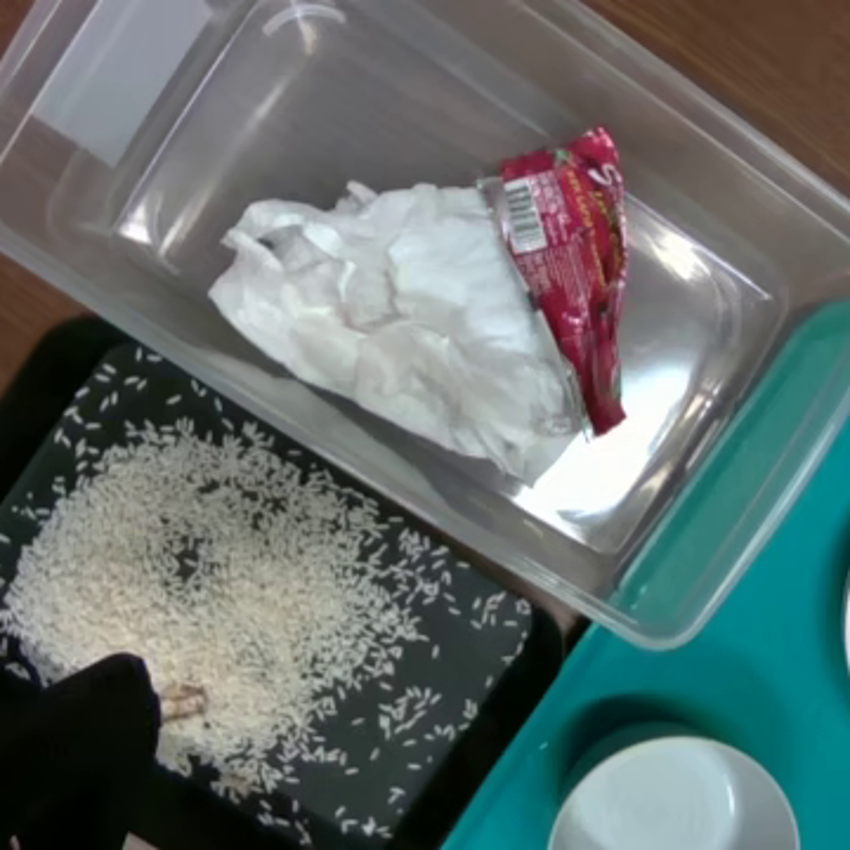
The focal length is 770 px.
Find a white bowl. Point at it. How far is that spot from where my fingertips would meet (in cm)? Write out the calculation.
Where the fingertips would meet: pixel (520, 699), depth ≈ 9.5 cm
White bowl: pixel (678, 794), depth ≈ 39.6 cm
Ahead = object depth - fingertip depth = 39.6 - 9.5 = 30.1 cm
Right of the fingertips ≈ 7.9 cm
Down from the fingertips ≈ 15.6 cm
Straight-line distance = √(ahead² + right² + down²) = √(30.1² + 7.9² + 15.6²) = 34.8 cm
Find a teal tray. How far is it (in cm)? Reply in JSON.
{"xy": [752, 683], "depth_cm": 40.2}
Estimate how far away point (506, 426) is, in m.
0.350
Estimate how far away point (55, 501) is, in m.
0.363
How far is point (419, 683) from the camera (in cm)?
38.4
